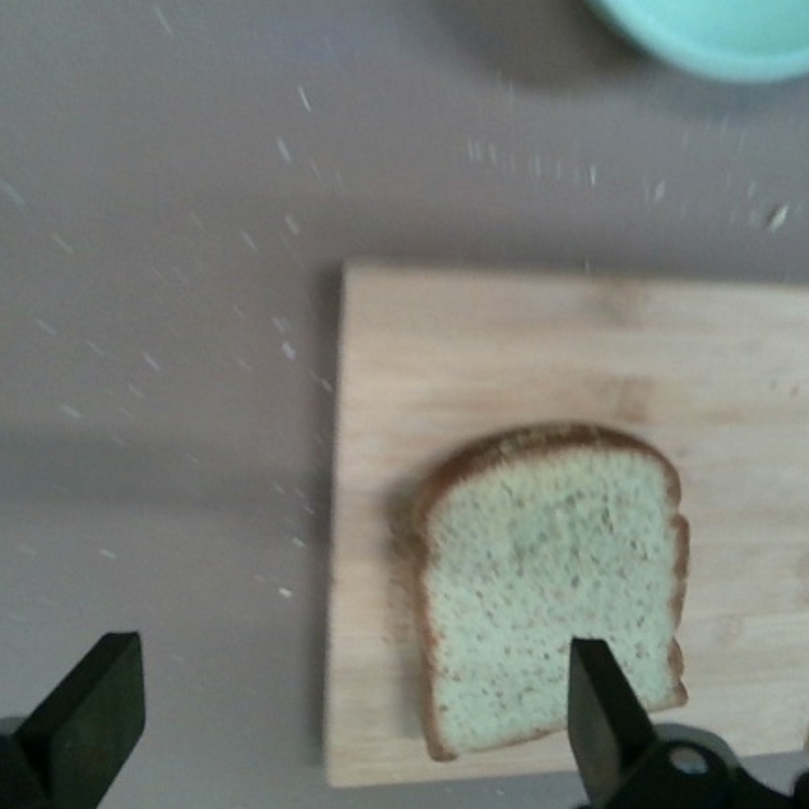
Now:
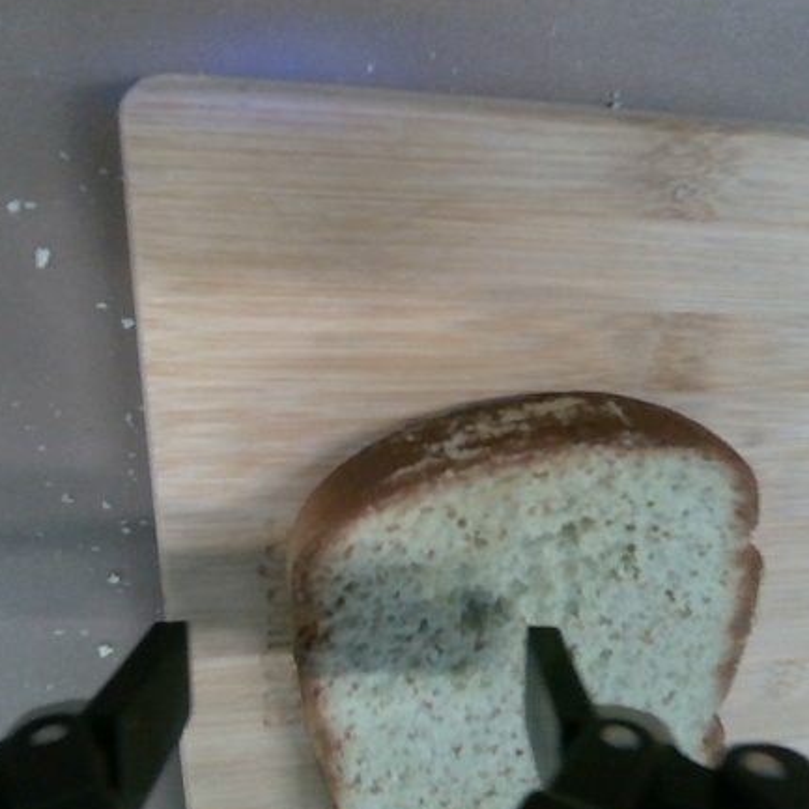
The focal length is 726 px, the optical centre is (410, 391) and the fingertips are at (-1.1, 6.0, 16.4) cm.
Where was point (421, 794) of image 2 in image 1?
[484, 686]
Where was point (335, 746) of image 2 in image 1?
[432, 641]
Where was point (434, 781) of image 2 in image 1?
[492, 676]
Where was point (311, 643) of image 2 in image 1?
[423, 567]
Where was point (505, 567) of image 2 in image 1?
[534, 523]
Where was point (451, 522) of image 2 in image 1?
[504, 491]
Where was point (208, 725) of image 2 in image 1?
[350, 640]
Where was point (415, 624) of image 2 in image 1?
[484, 556]
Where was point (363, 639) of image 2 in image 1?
[453, 563]
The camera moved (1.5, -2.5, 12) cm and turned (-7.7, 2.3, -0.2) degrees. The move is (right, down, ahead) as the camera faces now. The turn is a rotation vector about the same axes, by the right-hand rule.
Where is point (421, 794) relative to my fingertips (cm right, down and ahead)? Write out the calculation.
Same point in image 1: (484, 686)
Lens distortion: small
With the camera's turn undone = (484, 686) rotated by (7.7, -2.3, 0.2) degrees = (451, 577)
Shift in y = 577 − 794 = -217 px
Pixels from centre = 577 − 391 = 186 px
Depth = (focal length × move down − pixels from centre × move ahead) ÷ shift = (726 × (-2.5) − 186 × 12) ÷ (-217) = (-1815 − 2232) ÷ (-217) = -4047 ÷ (-217) = 18.6 cm
Right of the camera = (x − centre x) × depth ÷ focal length = (421 − 410) × 18.6 ÷ 726 = 0.3 cm
Down from the camera = (y − centre y) × depth ÷ focal length = (794 − 391) × 18.6 ÷ 726 = 10.3 cm
Offset = (right, down, depth) − fingertips = (0.3, 10.3, 18.6) − (-1.1, 6.0, 16.4) = (1.4, 4.3, 2.2) cm
If I closed now, would that point be between the fingertips? no
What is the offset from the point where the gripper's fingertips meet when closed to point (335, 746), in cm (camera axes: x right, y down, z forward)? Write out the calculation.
Same point in image 1: (432, 641)
Lens distortion: small
With the camera's turn undone = (432, 641) rotated by (7.7, -2.3, 0.2) degrees = (402, 536)
Shift in y = 536 − 746 = -210 px
Pixels from centre = 536 − 391 = 145 px
Depth = (focal length × move down − pixels from centre × move ahead) ÷ shift = (726 × (-2.5) − 145 × 12) ÷ (-210) = (-1815 − 1740) ÷ (-210) = -3555 ÷ (-210) = 16.9 cm
Right of the camera = (x − centre x) × depth ÷ focal length = (335 − 410) × 16.9 ÷ 726 = -1.7 cm
Down from the camera = (y − centre y) × depth ÷ focal length = (746 − 391) × 16.9 ÷ 726 = 8.3 cm
Offset = (right, down, depth) − fingertips = (-1.7, 8.3, 16.9) − (-1.1, 6.0, 16.4) = (-0.6, 2.3, 0.5) cm
If I closed now, would that point be between the fingertips? no
